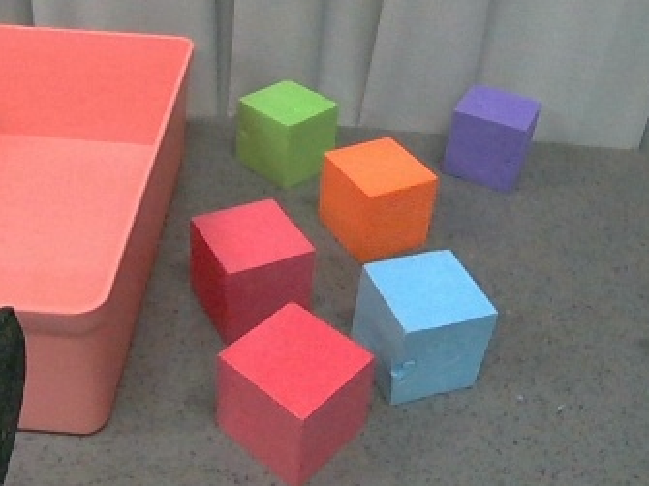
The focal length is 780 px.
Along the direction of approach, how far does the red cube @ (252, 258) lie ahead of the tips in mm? 305
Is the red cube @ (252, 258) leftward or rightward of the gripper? left
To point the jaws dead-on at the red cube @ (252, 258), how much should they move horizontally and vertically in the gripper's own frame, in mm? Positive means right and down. (-20, 197)
